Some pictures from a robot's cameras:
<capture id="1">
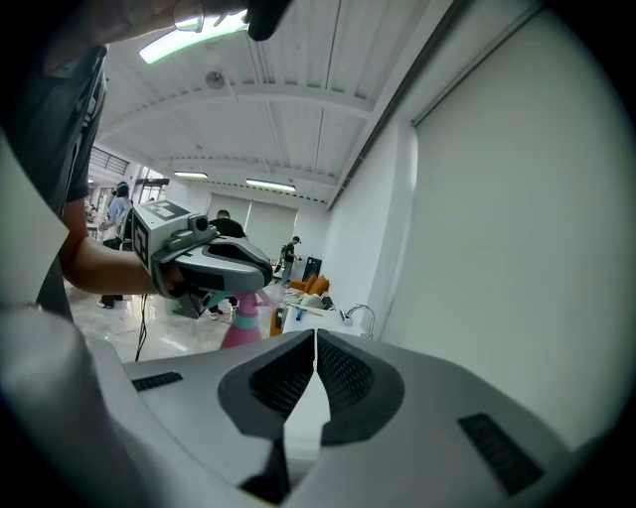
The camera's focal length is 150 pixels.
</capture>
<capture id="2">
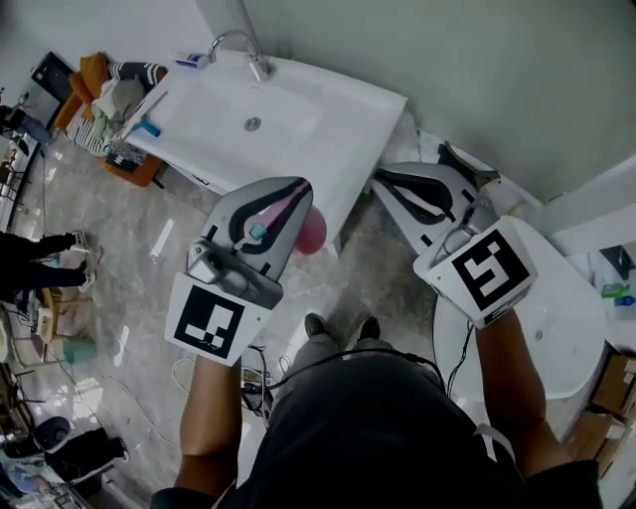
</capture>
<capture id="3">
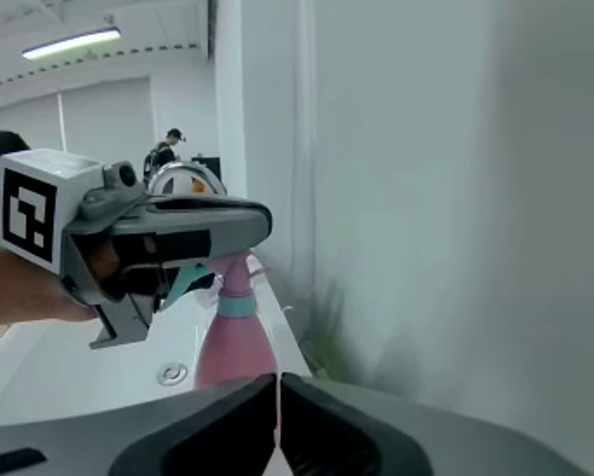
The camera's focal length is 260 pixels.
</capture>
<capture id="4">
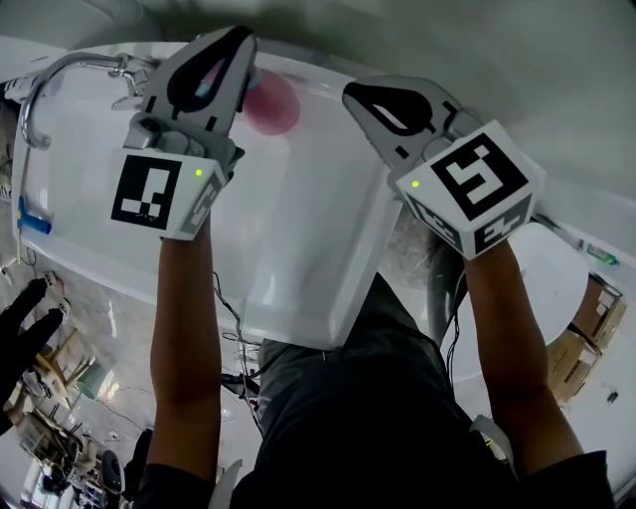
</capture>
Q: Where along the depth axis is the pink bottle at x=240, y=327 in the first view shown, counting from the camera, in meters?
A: Around 0.17 m.
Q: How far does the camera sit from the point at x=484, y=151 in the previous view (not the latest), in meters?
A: Around 0.24 m.
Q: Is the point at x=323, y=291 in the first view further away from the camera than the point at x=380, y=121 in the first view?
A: Yes.
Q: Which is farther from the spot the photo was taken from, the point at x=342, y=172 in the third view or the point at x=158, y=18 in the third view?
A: The point at x=158, y=18 in the third view.
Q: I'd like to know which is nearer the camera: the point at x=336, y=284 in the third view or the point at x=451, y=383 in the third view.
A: The point at x=451, y=383 in the third view.
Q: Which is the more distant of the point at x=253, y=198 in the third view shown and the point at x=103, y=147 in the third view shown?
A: The point at x=103, y=147 in the third view shown.
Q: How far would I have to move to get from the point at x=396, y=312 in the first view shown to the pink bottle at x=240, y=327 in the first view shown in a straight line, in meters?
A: Around 0.98 m.
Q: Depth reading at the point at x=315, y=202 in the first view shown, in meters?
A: Around 4.13 m.
